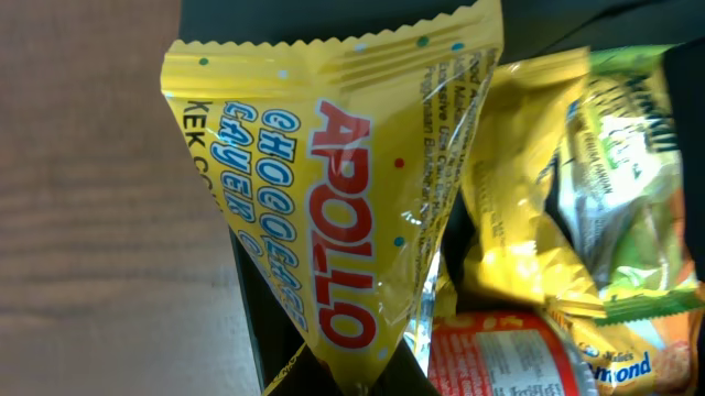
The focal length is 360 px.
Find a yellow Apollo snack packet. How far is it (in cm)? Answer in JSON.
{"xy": [524, 267], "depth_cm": 14.3}
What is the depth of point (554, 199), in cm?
17.7
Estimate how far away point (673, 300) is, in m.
0.16
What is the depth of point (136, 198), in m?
0.18
